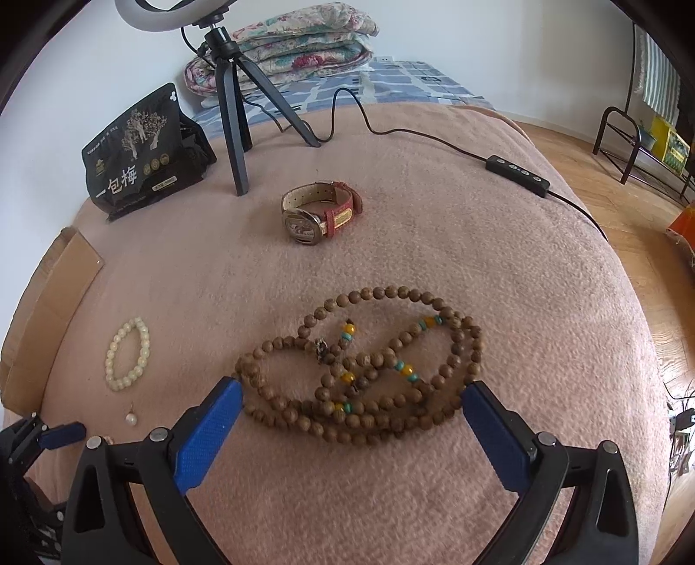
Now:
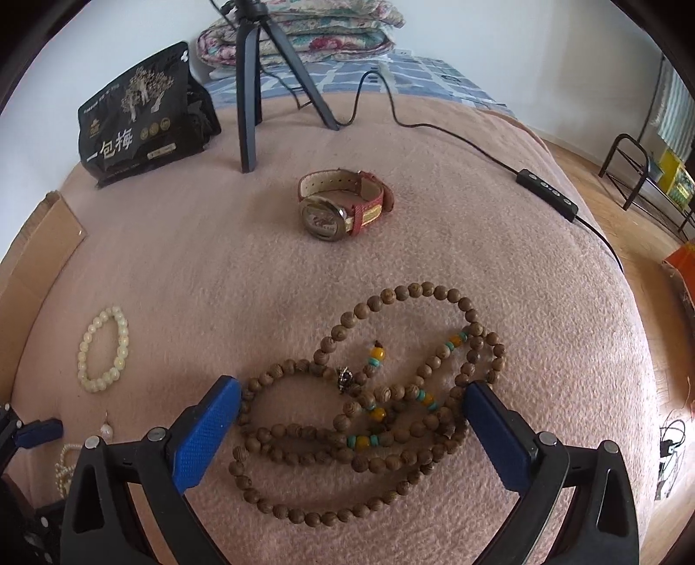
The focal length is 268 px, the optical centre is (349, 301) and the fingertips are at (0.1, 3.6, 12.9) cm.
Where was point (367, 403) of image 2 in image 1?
[340, 371]
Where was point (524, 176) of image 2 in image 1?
[493, 161]
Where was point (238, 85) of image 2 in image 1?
[223, 119]
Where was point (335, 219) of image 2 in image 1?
[312, 225]
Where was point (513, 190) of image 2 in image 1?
[480, 176]
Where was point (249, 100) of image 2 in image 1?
[235, 132]
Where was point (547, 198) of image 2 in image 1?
[517, 179]
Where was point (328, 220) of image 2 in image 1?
[306, 227]
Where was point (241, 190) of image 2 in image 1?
[237, 210]
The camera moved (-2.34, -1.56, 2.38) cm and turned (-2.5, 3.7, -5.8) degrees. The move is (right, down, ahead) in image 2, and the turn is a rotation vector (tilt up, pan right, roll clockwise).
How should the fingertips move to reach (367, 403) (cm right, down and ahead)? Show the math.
Same point in image 1: (340, 371)
Lens distortion: small
With the camera's turn undone = (340, 371) rotated by (2.5, -3.7, 5.8) degrees = (316, 357)
Shift in x = 316 - 367 = -51 px
Pixels from centre = 316 - 349 = -33 px
Depth = (focal length * move right - pixels from centre * move ahead) / shift = (268 * (-2.34) - (-33) * 2.38) / (-51) = (-627.12 - (-78.54)) / (-51) = -548.58 / (-51) = 10.8 cm
Right of the camera: about 0.7 cm
Down from the camera: about 4.3 cm
Offset = (right, down, depth) - fingertips = (0.7, 4.3, 10.8) - (0.1, 3.6, 12.9) = (0.6, 0.7, -2.1) cm
Between the fingers? yes
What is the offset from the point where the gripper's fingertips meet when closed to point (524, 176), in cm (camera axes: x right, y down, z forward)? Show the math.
Same point in image 1: (493, 161)
Lens distortion: too large to triangulate
Depth: about 19.2 cm
Right of the camera: about 16.5 cm
Down from the camera: about -11.8 cm
Offset = (right, down, depth) - fingertips = (16.5, -11.8, 19.2) - (0.1, 3.6, 12.9) = (16.4, -15.4, 6.3) cm
Between the fingers? no
